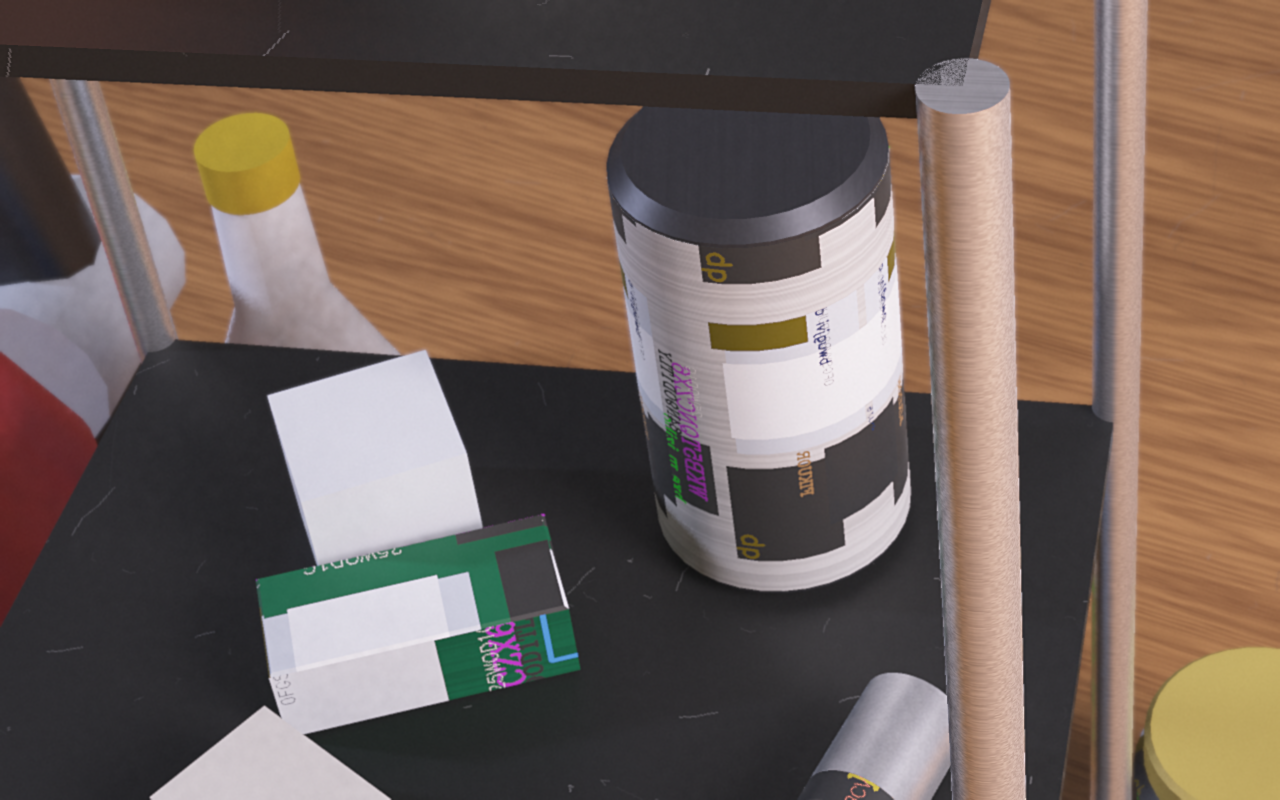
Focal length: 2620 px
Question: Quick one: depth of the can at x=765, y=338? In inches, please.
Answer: Approximately 23.8 in.

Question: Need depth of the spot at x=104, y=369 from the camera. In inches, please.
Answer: Somewhere near 39.8 in.

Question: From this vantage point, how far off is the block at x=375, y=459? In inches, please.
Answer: 25.9 in or so.

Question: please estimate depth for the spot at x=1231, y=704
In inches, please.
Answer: The depth is 33.4 in.

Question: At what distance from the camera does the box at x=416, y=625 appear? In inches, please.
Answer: Roughly 25.2 in.

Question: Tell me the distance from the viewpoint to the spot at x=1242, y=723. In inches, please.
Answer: Looks like 33.2 in.

